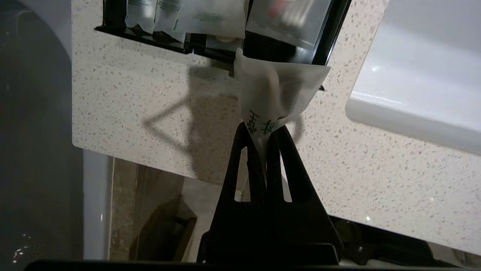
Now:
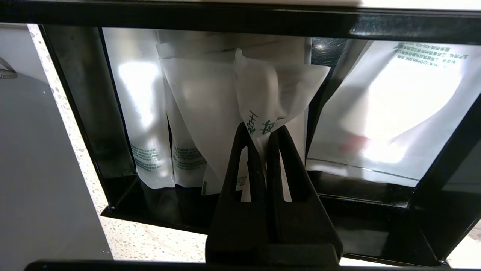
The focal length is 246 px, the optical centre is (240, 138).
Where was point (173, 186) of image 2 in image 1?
[151, 32]
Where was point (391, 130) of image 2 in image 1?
out of view
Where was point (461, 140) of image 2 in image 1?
[335, 11]
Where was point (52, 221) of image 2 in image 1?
out of view
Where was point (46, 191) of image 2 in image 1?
out of view
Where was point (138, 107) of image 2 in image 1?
out of view
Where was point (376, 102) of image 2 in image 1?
out of view
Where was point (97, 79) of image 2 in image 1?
out of view
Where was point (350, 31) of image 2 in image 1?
out of view
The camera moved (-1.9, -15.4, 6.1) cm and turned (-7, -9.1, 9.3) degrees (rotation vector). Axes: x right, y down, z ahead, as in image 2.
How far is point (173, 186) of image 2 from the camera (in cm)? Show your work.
Same point in image 1: (151, 32)
Lens distortion: small
Without the rotation = (151, 32) rotated by (7, 9.1, -9.3) degrees = (171, 14)
Disparity in y = 14 - 186 = -172 px
Pixels from centre = 14 - 138 = -124 px
Depth = (focal length * move down - pixels from centre * move ahead) / disparity = (246 * (-15.4) - (-124) * 6.1) / (-172) = (-3788.4 - (-756.4)) / (-172) = -3032 / (-172) = 17.6 cm
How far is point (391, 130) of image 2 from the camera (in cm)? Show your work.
Same point in image 1: out of view, so can't triangulate
Depth by eye: about 12.5 cm
